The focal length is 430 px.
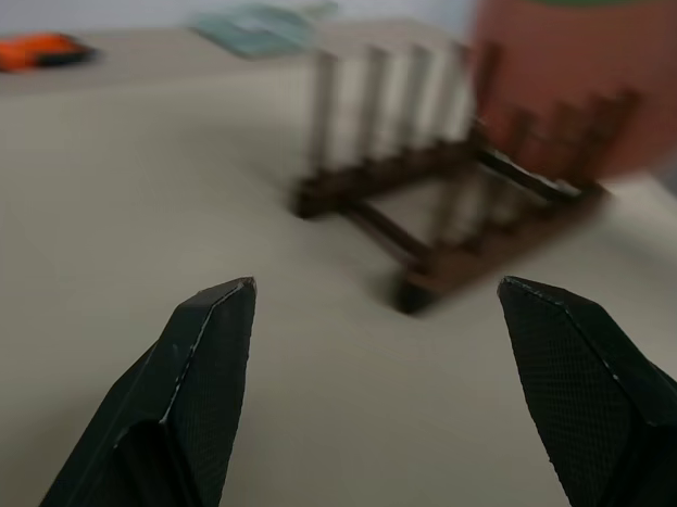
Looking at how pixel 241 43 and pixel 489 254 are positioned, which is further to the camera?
pixel 241 43

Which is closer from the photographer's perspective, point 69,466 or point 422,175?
point 69,466

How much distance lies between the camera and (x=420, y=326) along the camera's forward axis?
21.5cm

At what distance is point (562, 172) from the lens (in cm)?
31.8

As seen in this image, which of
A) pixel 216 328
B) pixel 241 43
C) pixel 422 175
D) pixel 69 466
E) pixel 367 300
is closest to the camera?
pixel 69 466

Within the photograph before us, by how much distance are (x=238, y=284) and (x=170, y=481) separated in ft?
0.14

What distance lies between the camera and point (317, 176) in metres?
0.29

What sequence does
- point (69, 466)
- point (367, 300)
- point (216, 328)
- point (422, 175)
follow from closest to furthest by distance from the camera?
point (69, 466)
point (216, 328)
point (367, 300)
point (422, 175)

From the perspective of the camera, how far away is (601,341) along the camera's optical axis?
69 millimetres

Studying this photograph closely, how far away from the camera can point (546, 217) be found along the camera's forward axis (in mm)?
286

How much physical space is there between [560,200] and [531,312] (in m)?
0.26

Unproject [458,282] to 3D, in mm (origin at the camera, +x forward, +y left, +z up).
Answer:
(225, -63, -15)

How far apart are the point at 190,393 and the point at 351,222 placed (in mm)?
226

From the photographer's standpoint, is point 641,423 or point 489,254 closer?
point 641,423

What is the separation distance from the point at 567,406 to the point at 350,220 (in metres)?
0.22

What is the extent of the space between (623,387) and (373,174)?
25.3 cm

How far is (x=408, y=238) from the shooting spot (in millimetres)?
262

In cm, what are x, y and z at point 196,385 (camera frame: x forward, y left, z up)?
(6.6, 2.2, -2.0)

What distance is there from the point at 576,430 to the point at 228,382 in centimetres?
6.1

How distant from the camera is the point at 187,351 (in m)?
0.07

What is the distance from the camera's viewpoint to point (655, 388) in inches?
2.40

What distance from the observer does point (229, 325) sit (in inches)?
3.29

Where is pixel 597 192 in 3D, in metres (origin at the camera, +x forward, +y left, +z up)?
(0.310, -0.188, 0.044)
